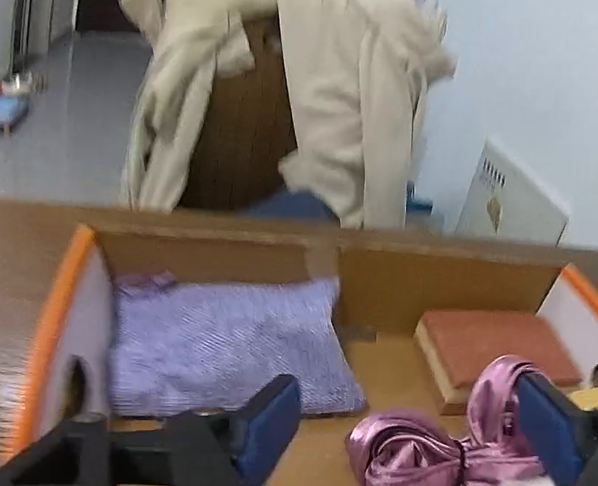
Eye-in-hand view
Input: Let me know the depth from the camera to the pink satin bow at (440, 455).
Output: Roughly 24.2 centimeters.
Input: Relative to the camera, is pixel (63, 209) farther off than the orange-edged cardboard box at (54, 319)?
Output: Yes.
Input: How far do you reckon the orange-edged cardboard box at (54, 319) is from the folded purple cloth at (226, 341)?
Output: Roughly 9.7 centimeters.
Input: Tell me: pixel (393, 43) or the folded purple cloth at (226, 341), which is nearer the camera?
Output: The folded purple cloth at (226, 341).
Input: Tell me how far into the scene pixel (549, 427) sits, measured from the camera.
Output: Roughly 10.7 centimeters.
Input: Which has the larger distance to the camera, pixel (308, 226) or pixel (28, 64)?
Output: Pixel (28, 64).
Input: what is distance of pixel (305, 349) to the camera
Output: Roughly 29.3 centimeters.
